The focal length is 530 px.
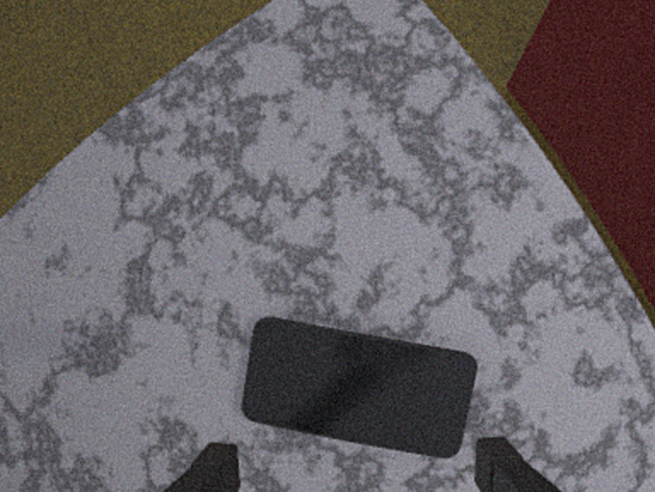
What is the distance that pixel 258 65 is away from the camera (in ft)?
1.17

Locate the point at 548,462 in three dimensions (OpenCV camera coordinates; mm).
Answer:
(145, 140, 306)

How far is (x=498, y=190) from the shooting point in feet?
1.07

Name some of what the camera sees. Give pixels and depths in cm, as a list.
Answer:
- phone [359,386]: 31.8 cm

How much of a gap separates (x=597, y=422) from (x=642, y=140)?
22.87 inches

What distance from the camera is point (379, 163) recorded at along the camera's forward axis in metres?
0.34

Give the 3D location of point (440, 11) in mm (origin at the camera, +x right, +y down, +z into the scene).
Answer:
(250, -533, 1102)

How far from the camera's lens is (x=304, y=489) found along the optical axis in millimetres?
324

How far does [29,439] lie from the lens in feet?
1.16

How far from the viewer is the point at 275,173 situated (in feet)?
1.14

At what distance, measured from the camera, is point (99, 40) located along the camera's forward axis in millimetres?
1205

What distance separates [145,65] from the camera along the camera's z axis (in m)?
1.18
